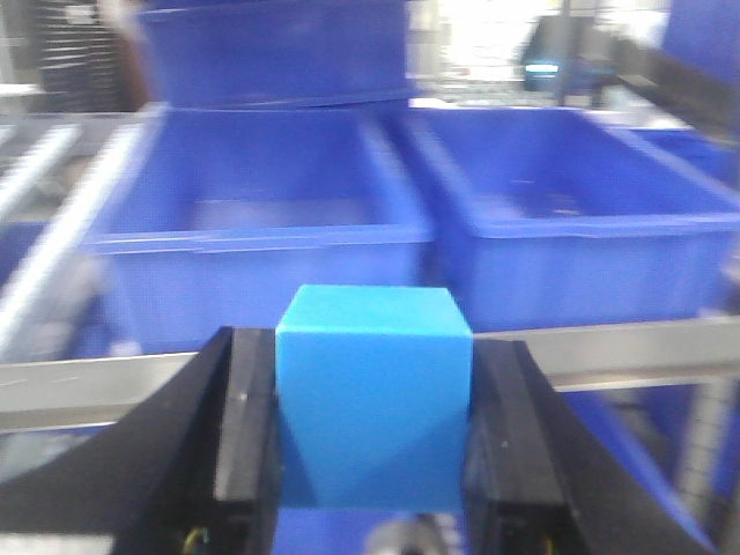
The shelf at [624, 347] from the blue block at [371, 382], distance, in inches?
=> 27.7
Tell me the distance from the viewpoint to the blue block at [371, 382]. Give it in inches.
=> 4.0
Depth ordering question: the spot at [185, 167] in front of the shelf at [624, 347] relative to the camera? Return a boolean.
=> false
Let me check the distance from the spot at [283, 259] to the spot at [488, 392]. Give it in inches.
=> 20.4
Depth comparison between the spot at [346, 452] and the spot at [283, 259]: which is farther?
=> spot at [283, 259]
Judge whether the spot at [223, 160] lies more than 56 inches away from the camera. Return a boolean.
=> false
